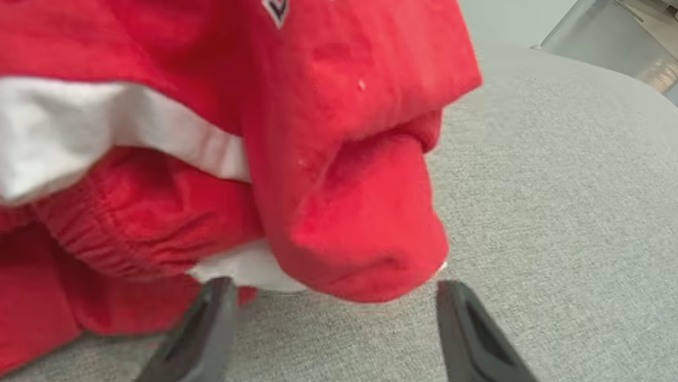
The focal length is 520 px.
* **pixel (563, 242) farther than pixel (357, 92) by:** 224 millimeters.
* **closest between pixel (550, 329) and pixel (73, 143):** Pixel (73, 143).
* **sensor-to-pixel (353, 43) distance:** 100 millimeters.
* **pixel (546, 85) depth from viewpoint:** 510 millimeters.
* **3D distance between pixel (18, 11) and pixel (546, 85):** 496 millimeters.
